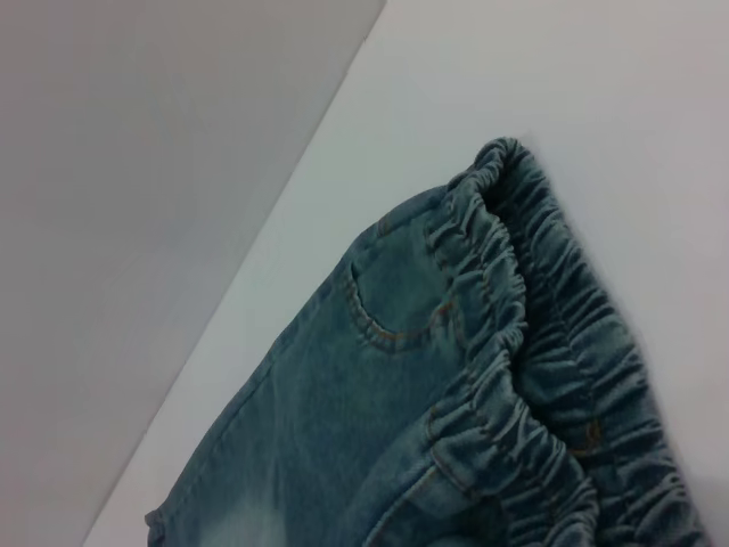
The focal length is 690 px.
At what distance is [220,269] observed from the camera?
0.540 meters

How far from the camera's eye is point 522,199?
265mm

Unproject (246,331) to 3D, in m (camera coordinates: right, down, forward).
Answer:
(-0.093, 0.040, 0.509)

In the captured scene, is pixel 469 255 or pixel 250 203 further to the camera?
pixel 250 203

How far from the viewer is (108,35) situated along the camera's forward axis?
37.9cm

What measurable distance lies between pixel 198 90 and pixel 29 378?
30.6 centimetres

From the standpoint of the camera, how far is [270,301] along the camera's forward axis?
48.0 cm

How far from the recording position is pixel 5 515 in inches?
28.37

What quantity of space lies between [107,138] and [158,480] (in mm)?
336

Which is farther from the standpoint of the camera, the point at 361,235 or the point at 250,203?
the point at 250,203

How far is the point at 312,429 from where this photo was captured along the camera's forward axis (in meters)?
0.365

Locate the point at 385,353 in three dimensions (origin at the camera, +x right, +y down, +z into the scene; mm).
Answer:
(6, 36, 320)

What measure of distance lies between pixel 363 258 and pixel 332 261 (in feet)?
0.210

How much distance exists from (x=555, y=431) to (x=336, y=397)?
0.149 metres

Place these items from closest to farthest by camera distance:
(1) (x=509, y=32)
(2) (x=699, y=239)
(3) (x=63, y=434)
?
1. (2) (x=699, y=239)
2. (1) (x=509, y=32)
3. (3) (x=63, y=434)

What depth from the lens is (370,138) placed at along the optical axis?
1.298 feet

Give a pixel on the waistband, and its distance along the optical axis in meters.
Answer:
[535, 376], 0.228 meters

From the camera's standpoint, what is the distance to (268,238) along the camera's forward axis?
50.6cm
